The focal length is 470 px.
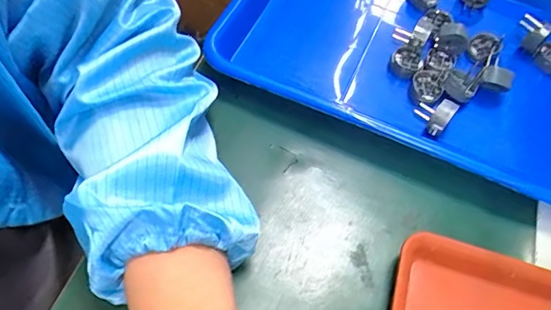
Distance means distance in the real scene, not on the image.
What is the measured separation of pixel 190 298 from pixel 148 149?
0.088 metres

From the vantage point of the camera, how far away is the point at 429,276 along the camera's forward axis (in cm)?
32.3

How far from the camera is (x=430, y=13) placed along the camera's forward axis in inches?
17.50

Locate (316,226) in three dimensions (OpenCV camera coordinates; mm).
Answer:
(30, 51, 338)

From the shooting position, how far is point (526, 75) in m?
0.441

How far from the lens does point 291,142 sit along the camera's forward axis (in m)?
0.377

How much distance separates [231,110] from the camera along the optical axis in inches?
15.46

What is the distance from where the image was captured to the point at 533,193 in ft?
1.122

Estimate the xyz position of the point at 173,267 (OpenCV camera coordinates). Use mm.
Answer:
(-56, 62, 261)

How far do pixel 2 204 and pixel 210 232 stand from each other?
13.8cm

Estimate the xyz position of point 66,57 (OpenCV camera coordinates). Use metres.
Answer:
(-0.134, -0.063, 0.302)

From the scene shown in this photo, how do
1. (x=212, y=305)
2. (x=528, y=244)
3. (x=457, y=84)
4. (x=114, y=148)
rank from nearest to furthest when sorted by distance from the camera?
(x=212, y=305), (x=114, y=148), (x=528, y=244), (x=457, y=84)

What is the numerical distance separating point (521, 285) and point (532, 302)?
0.53 inches

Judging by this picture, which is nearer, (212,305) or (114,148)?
(212,305)

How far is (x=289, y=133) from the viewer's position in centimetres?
38.3

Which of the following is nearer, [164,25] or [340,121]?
[164,25]

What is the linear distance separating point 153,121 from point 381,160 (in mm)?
179

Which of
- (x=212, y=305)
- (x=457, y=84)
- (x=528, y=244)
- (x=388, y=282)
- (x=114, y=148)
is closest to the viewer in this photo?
(x=212, y=305)

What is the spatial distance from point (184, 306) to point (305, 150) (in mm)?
166

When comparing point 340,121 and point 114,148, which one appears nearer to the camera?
point 114,148

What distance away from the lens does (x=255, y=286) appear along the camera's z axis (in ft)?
1.044

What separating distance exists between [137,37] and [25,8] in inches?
2.57

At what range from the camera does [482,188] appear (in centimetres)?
35.4
